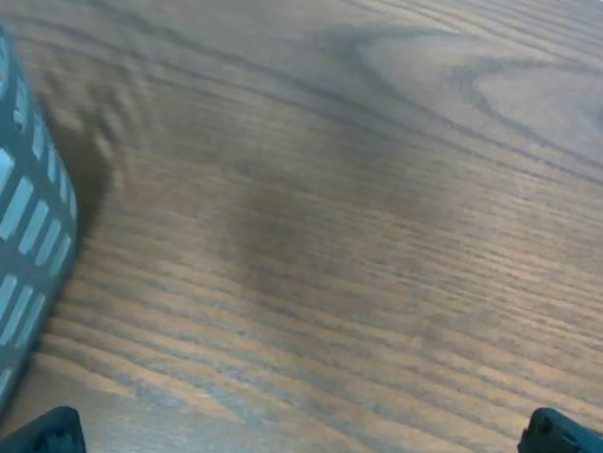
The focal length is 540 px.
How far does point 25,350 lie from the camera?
0.261 meters

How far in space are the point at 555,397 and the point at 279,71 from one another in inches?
10.55

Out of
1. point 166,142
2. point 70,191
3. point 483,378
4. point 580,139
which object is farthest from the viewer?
point 580,139

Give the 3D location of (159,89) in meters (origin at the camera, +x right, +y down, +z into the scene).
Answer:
(-0.093, -0.089, 0.357)

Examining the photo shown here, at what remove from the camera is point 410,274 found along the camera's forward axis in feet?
1.085

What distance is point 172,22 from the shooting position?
37.4 cm

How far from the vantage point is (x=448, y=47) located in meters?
0.388

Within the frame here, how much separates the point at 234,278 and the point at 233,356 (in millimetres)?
46

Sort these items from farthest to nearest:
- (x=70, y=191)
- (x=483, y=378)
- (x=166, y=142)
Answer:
(x=166, y=142), (x=483, y=378), (x=70, y=191)

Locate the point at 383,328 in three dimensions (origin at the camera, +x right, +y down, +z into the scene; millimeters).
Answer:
(48, 60, 318)

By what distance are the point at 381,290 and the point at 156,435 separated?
152 mm

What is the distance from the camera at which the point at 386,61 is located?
0.379 metres

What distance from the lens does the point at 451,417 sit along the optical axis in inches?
12.02

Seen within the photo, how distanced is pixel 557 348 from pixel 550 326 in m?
0.013

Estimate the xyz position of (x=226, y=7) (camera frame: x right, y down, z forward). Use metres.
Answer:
(-0.052, -0.152, 0.382)

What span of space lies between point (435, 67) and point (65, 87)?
9.74 inches

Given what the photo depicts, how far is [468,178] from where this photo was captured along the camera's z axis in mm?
356

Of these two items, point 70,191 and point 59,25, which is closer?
point 70,191

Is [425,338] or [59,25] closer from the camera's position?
[425,338]

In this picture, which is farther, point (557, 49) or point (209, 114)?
point (557, 49)

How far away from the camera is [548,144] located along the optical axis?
36.9 centimetres

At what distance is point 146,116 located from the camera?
35.0 centimetres

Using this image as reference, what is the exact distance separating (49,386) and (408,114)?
0.904 ft
